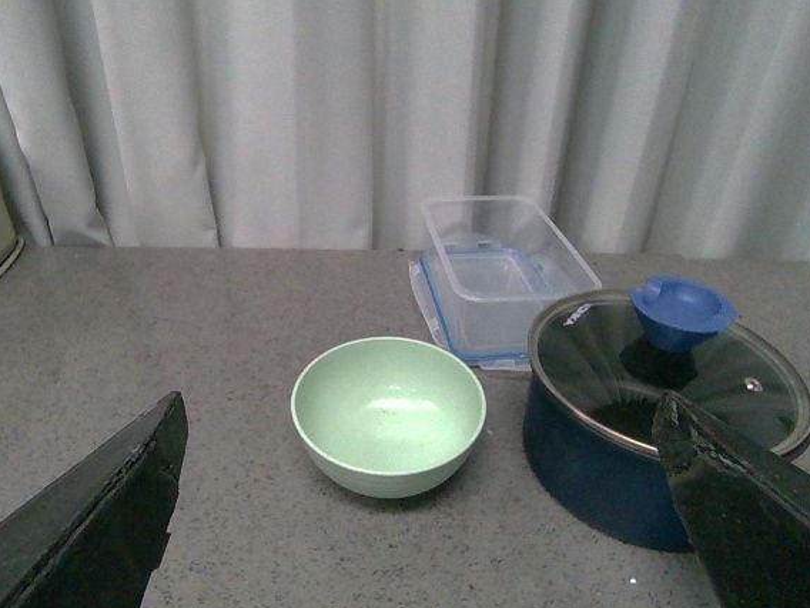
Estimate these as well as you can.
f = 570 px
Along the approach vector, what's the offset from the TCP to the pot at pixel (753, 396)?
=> 19.0cm.
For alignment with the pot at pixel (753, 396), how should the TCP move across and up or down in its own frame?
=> Right by 23.3cm and down by 16.7cm.
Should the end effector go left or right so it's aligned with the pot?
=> Right.
